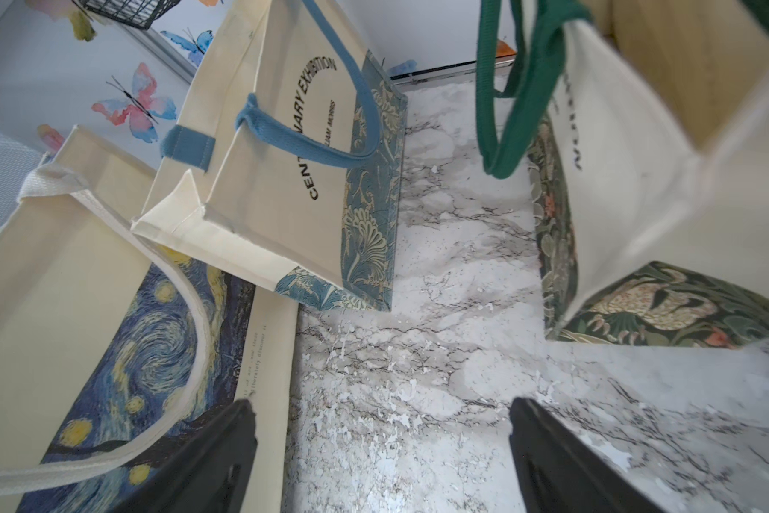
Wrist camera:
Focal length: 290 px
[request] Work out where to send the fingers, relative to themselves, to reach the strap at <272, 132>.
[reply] left by 7.8 cm, then up by 6.9 cm, then forward by 16.2 cm
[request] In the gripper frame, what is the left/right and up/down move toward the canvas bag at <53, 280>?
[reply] left by 26.3 cm, then down by 3.3 cm
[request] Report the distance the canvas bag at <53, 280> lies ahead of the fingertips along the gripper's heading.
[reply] ~13.4 cm
